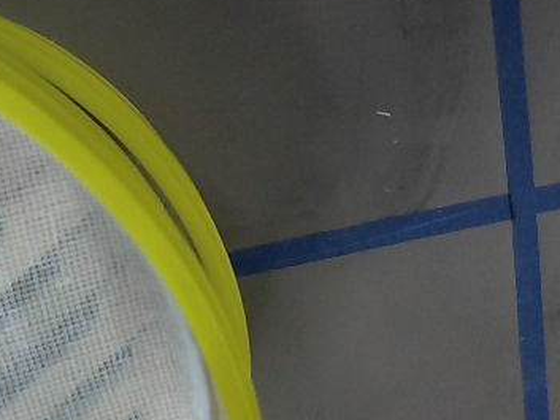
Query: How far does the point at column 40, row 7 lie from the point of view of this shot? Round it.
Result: 23 cm
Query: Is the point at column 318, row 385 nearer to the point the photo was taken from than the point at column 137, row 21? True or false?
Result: False
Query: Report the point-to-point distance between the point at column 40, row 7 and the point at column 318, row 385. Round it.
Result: 17 cm
